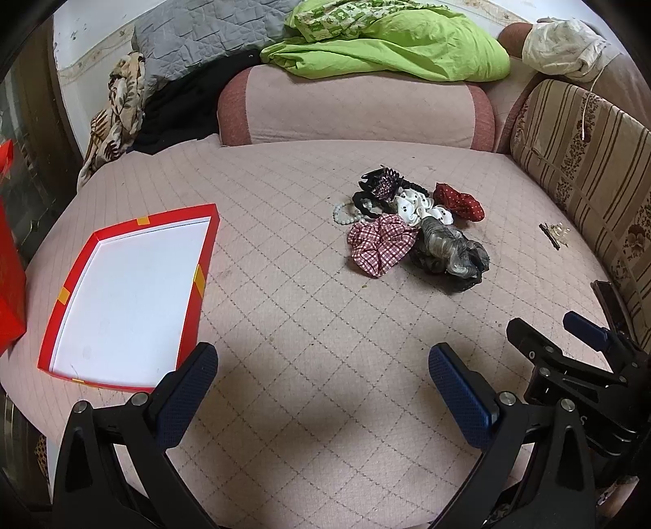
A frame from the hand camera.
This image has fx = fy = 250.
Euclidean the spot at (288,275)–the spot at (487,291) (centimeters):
24
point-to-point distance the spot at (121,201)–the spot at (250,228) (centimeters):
38
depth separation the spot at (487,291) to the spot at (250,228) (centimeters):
7
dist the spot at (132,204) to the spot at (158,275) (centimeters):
27
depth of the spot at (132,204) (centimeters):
40
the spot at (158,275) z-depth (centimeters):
27
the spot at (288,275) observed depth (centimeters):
28
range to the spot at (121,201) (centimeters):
41
